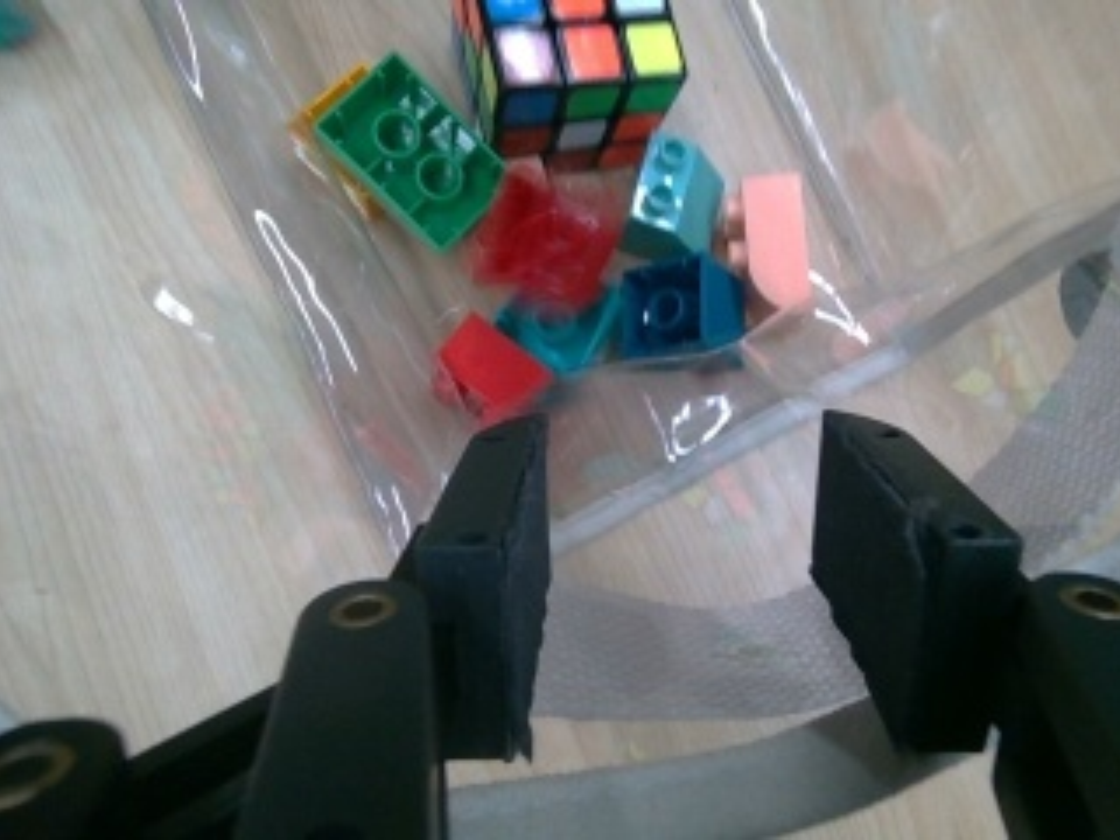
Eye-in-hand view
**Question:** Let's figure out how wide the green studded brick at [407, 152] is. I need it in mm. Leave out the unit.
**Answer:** 33

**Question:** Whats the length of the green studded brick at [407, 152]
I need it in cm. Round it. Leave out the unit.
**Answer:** 5

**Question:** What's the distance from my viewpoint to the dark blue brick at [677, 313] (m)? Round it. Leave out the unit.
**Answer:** 0.25

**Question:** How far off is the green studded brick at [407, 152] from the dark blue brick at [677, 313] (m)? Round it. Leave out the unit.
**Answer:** 0.09

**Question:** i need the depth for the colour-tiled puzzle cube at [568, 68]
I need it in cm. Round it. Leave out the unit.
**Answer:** 21

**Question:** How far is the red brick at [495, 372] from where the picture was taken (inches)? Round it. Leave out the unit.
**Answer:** 9

